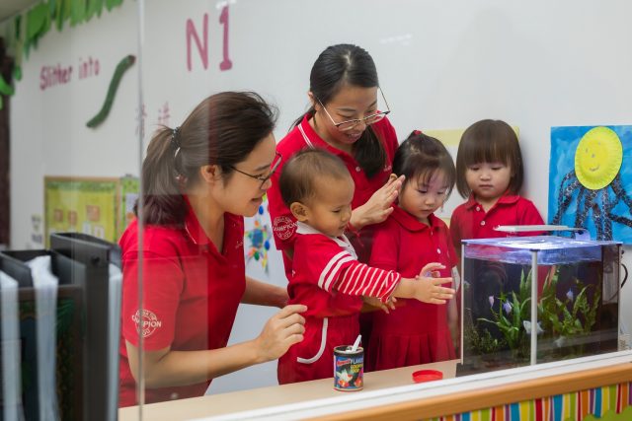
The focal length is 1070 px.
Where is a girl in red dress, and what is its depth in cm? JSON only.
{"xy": [413, 254], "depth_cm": 247.2}
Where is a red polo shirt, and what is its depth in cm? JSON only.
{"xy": [179, 295], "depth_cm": 211.0}
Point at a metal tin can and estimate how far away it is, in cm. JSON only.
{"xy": [349, 369], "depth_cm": 226.2}
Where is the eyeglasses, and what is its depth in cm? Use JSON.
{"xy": [358, 120], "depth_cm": 236.2}
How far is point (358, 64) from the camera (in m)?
2.37
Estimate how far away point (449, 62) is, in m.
2.65
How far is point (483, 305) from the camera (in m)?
2.48
